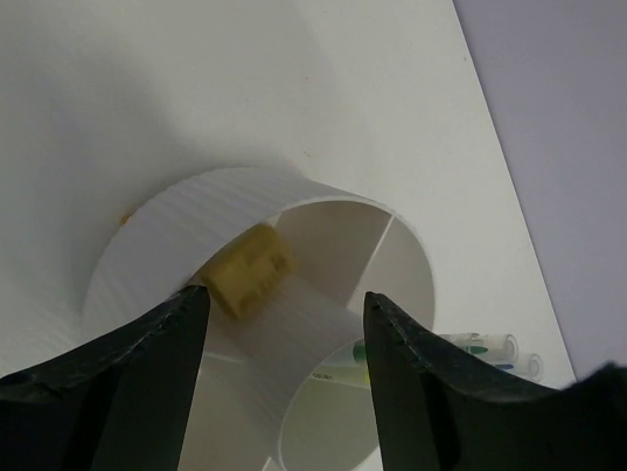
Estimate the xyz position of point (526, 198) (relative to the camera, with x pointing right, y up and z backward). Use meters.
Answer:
(0.190, 0.033, -0.414)

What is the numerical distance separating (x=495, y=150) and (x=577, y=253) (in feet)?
0.451

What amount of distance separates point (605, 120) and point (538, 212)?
0.430 feet

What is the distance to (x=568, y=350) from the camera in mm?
599

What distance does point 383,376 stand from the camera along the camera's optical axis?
0.109 m

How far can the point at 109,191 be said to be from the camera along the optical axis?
8.21 inches

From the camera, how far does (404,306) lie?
0.717 ft

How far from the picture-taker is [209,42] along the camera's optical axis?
0.217 meters

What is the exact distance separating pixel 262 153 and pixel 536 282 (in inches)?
14.56

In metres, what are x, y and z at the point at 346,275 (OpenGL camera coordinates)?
(0.014, -0.017, -0.198)

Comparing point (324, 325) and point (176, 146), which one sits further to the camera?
point (176, 146)

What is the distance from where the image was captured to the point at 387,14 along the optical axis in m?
0.274

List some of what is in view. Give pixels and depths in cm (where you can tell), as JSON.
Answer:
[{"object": "thin yellow-green stick", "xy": [492, 345]}, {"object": "tan eraser", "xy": [250, 270]}, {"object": "cup", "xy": [160, 255], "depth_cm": 15.9}]

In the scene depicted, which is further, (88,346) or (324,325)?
(324,325)

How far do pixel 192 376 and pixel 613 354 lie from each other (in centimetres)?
55.9

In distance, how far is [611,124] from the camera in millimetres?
297

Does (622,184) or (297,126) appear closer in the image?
(297,126)

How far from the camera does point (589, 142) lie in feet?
1.050
